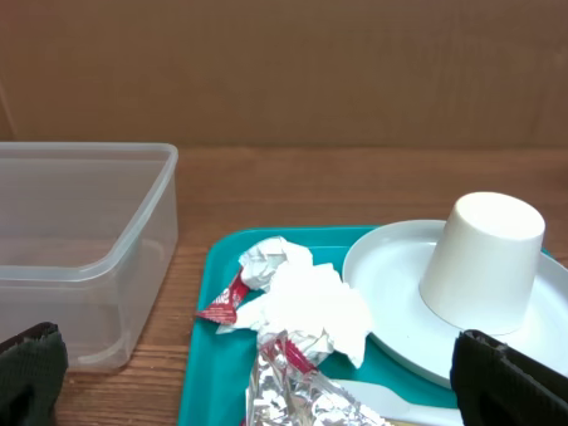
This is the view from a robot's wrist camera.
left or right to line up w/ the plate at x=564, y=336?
right
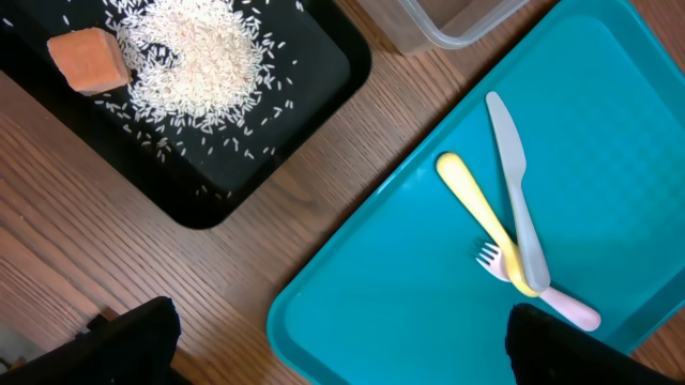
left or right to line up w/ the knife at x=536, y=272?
right
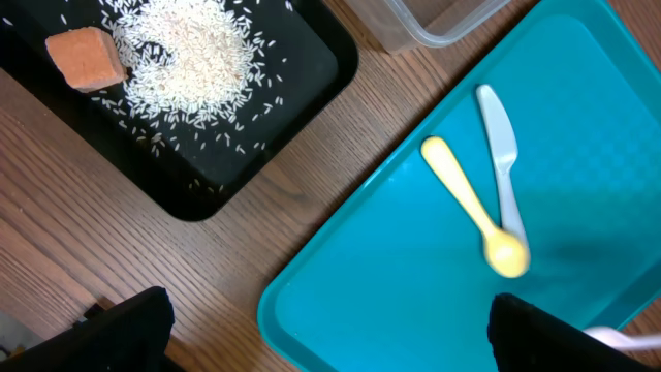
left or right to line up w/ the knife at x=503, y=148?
right
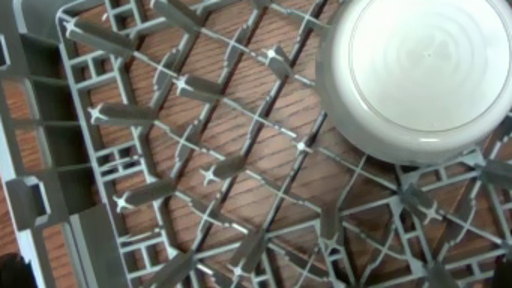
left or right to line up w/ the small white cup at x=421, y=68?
right
